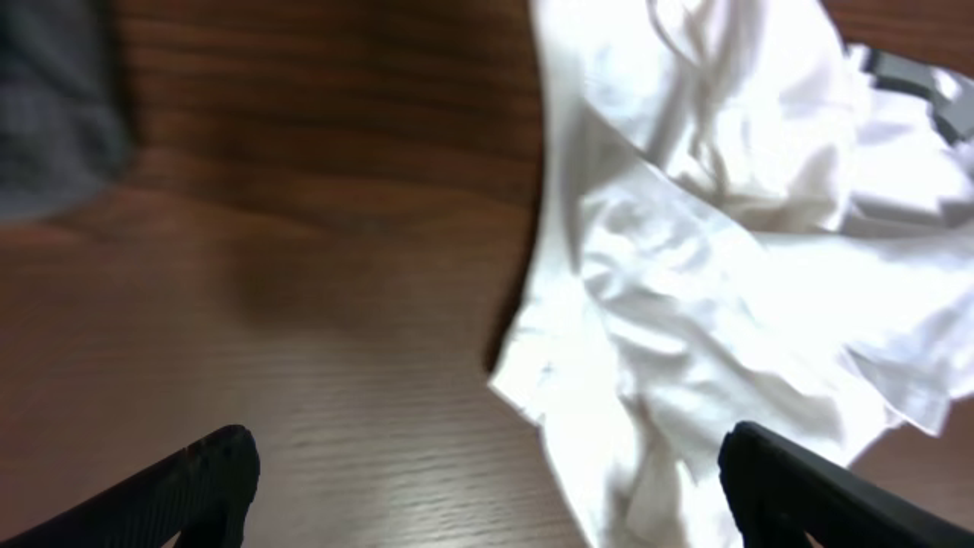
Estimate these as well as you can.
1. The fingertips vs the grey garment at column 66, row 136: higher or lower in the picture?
Lower.
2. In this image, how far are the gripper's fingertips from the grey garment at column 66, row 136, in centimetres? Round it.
Approximately 15cm.
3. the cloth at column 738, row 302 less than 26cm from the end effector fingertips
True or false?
true
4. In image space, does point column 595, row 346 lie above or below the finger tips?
Above.
